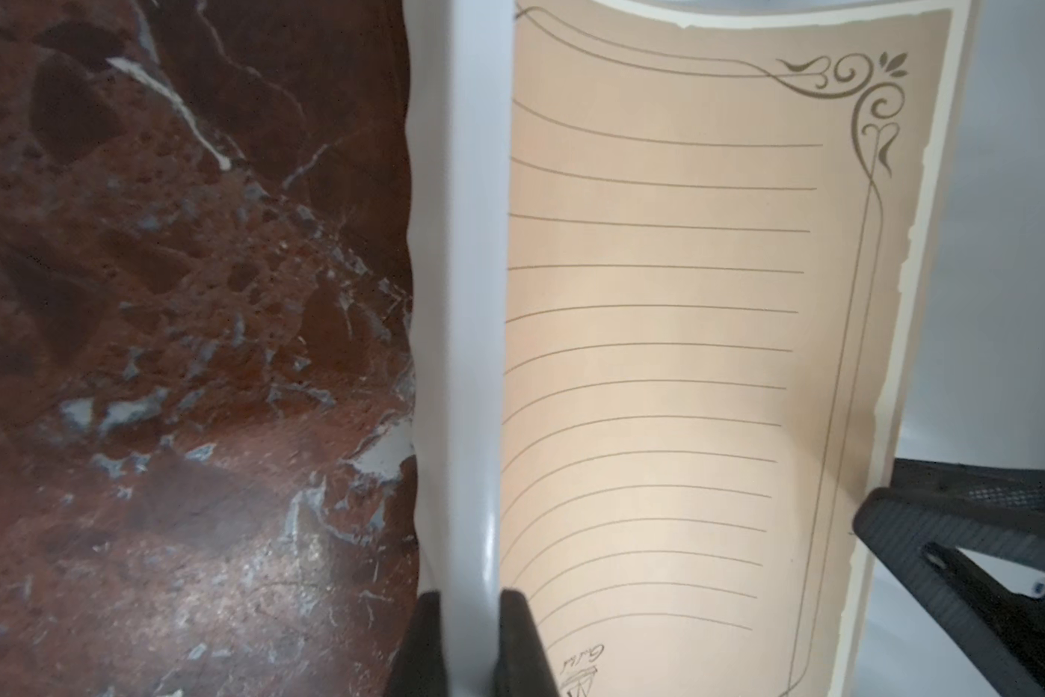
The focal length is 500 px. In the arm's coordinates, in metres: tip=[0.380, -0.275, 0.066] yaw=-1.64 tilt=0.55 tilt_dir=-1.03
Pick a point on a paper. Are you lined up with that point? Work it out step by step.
Paper: pixel (727, 152)
Going straight down, the gripper lands at: (390, 494)
Error right in the picture ≈ 0.101 m
Error up in the picture ≈ 0.091 m
Picture right, in the arm's axes = (cos(yaw), sin(yaw)) = (cos(-1.64), sin(-1.64)) = (-0.069, -0.998)
Picture up, in the arm's axes = (-sin(yaw), cos(yaw)) = (0.998, -0.069)
Move = error right × picture right + error up × picture up = 0.101 × (-0.069, -0.998) + 0.091 × (0.998, -0.069) = (0.084, -0.107) m
Target = tip + move = (0.380, -0.275) + (0.084, -0.107) = (0.464, -0.382) m
Length of the move = √(0.084² + (-0.107)²) = 0.136 m
Lined up (within 0.02 m)? 0.136 ≥ 0.02, so no
